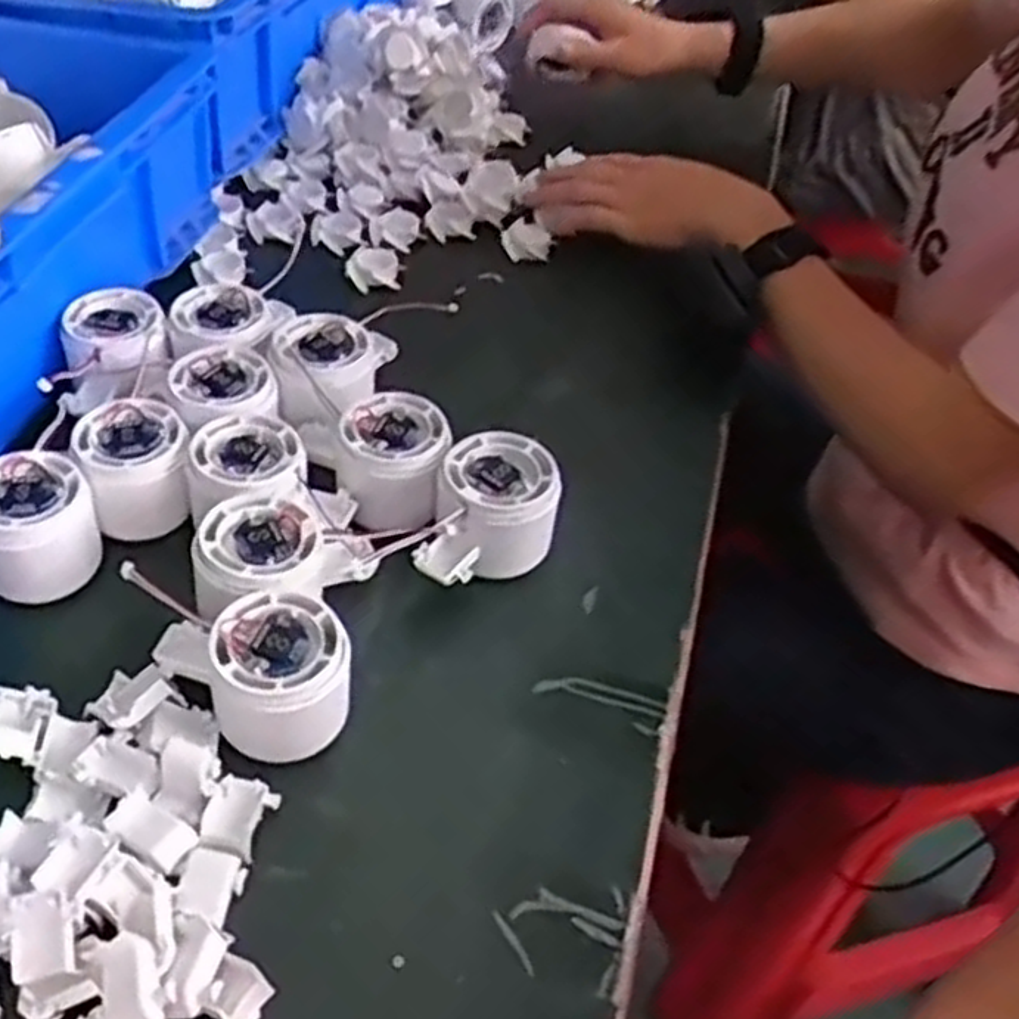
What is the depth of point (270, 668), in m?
0.416
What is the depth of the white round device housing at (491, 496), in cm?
51.4
